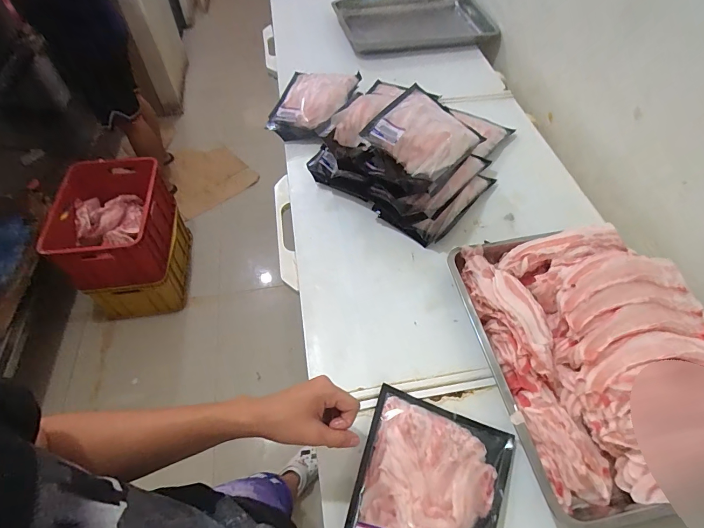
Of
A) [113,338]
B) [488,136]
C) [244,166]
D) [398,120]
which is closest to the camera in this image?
[398,120]

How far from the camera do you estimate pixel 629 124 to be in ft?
2.873

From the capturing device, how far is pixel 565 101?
1.002 m

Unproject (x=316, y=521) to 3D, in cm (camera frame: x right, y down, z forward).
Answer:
(-12.7, 92.8, 132.4)

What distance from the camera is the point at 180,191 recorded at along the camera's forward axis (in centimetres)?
224.1

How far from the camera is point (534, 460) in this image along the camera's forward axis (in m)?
0.482

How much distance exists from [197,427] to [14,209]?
5.471ft

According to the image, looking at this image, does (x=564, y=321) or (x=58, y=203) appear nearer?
(x=564, y=321)

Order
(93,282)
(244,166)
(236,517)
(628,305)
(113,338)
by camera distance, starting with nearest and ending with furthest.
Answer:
(236,517), (628,305), (93,282), (113,338), (244,166)

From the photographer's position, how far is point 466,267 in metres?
0.658

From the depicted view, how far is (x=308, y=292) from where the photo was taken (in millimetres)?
693

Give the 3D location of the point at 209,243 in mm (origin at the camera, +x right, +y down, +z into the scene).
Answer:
(-780, -112, 2048)

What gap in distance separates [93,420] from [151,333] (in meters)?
1.525

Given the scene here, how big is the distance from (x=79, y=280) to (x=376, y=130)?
4.812ft

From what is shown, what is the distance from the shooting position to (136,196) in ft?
5.531

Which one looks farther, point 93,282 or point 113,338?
point 113,338

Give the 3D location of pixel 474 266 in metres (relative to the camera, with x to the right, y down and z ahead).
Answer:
(0.218, 0.006, 0.654)

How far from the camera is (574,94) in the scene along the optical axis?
980 mm

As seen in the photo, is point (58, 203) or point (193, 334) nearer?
point (58, 203)

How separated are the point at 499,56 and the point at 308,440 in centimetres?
129.2

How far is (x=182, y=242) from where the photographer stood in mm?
1870

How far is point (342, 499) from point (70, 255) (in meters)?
1.374

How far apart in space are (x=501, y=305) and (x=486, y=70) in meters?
0.844
